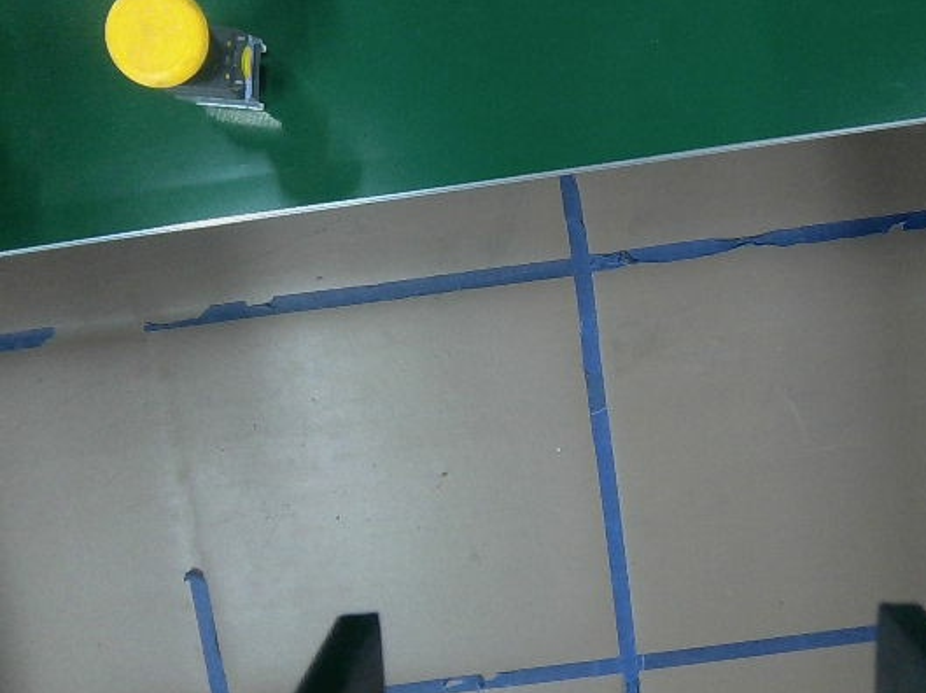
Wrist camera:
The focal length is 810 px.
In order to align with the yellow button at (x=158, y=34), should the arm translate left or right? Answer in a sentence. To grasp the yellow button at (x=158, y=34), the jaws have to slide left.
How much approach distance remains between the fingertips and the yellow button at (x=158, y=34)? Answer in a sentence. The forward offset of the yellow button at (x=158, y=34) from the gripper's fingertips along the gripper's axis is 16.1 cm.
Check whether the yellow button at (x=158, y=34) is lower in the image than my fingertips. No.
